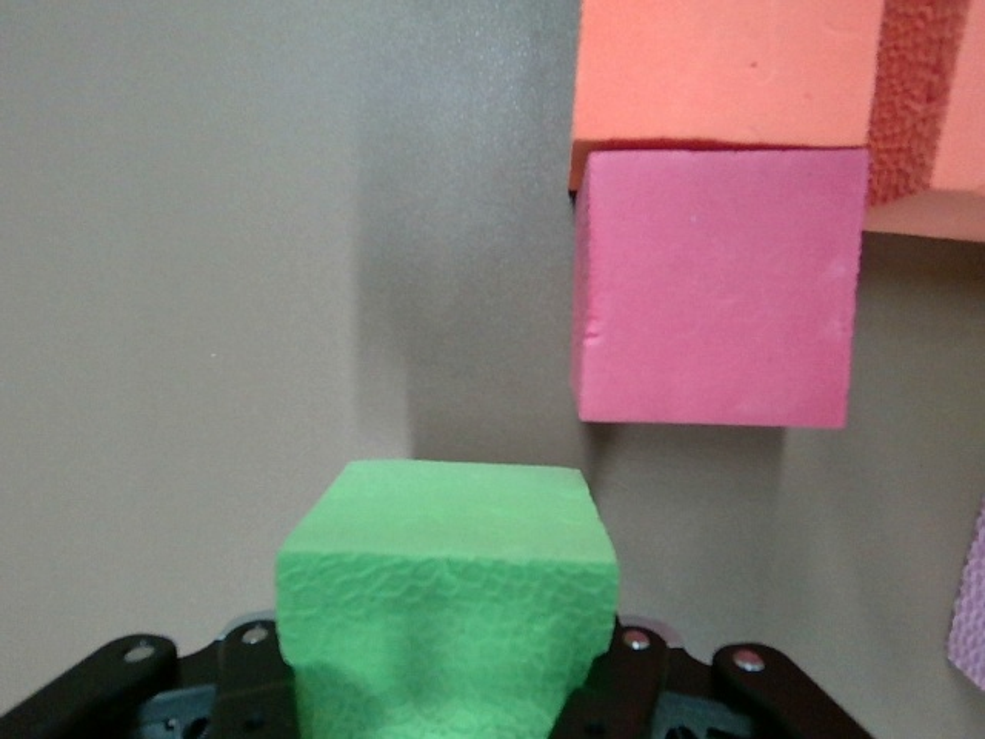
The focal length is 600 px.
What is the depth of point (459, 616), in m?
0.100
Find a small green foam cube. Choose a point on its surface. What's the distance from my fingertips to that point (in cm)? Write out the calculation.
Where the fingertips would meet: at (459, 601), depth ≈ 16.4 cm
Small green foam cube: at (447, 588), depth ≈ 9.9 cm
Ahead = object depth − fingertip depth = 9.9 − 16.4 = -6.5 cm
Right of the fingertips ≈ 0.2 cm
Down from the fingertips ≈ -2.7 cm
Distance = √(ahead² + right² + down²) = √((-6.5)² + 0.2² + (-2.7)²) = 7.0 cm
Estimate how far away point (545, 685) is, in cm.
10.3
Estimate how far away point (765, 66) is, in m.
0.124
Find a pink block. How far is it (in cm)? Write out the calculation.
Position in the image: (716, 260)
Opposite edges: (715, 422), (722, 151)
Size in the image = √((722 − 715)² + (422 − 151)²) = 271 px
True size ≈ 5.9 cm
Distance = focal length × true size ÷ size in the image = 600 × 5.9 ÷ 271 = 13.1 cm
